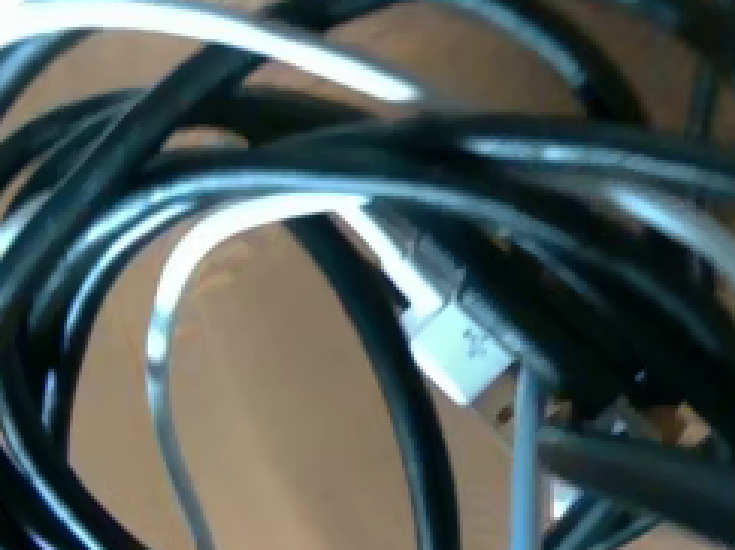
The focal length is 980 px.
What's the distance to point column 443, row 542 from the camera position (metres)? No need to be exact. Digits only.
0.11
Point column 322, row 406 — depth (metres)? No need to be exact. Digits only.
0.47
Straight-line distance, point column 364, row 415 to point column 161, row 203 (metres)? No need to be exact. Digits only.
0.32
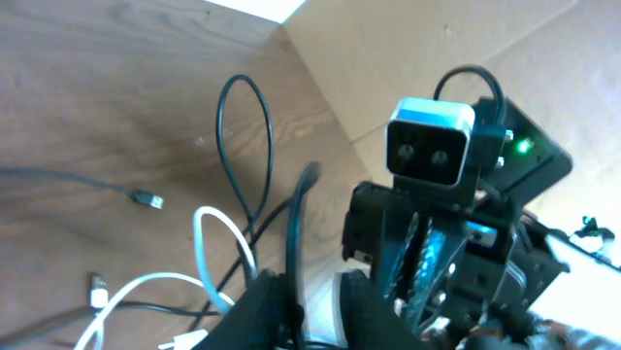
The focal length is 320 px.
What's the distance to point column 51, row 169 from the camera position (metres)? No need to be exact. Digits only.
0.30
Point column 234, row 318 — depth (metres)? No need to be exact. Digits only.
0.06
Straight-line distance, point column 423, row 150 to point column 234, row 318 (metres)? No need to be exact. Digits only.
0.14
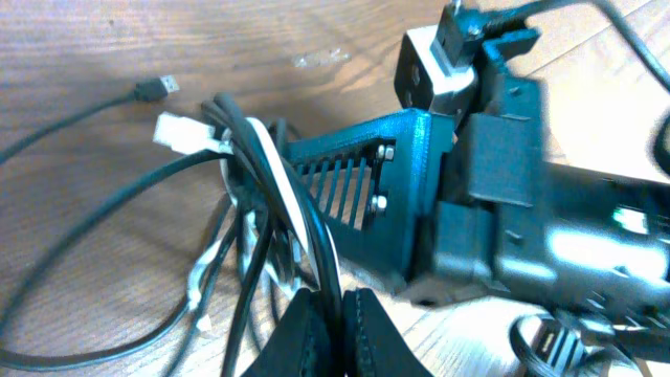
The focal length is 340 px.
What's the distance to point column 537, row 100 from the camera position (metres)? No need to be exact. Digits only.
0.12
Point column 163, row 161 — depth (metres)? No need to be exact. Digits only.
0.25
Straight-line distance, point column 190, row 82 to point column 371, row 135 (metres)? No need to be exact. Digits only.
0.23
